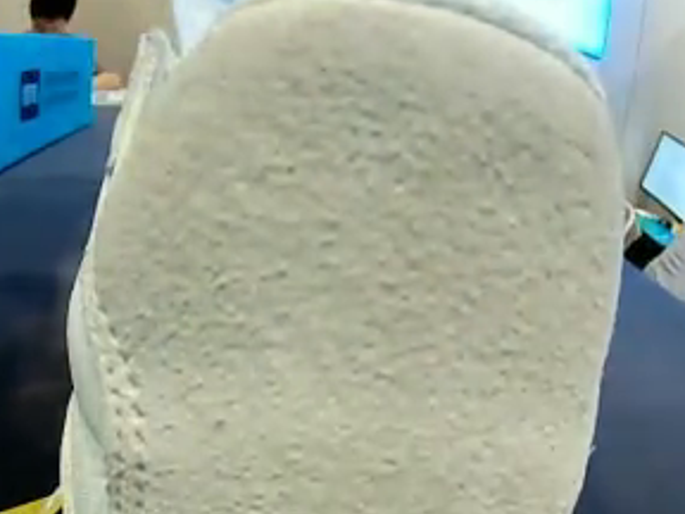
Input: How distant is the surface at 112,17 from the surface at 633,113?
Output: around 2.71 meters
Input: So how far away from us is the surface at 79,179 in this picture?
Output: around 0.41 meters
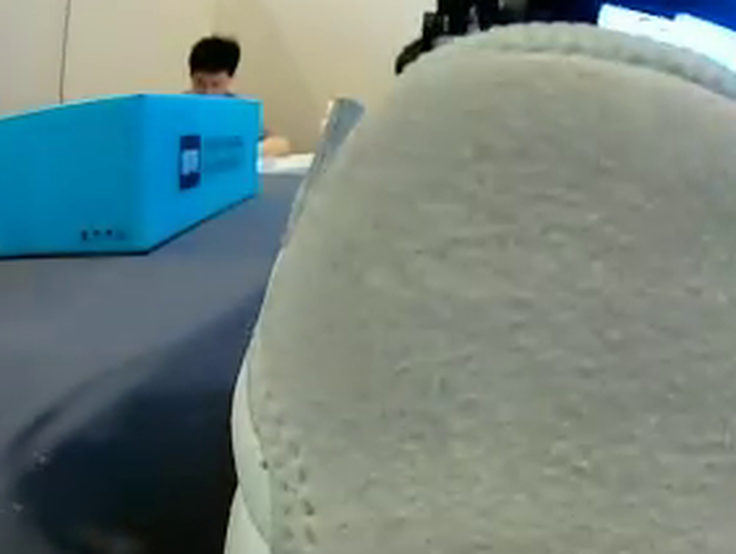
Input: How distant is the surface at 591,416 from the surface at 533,163?
Output: around 0.02 meters
Input: So how far away from us is the surface at 84,82 in this picture?
Output: around 2.20 meters
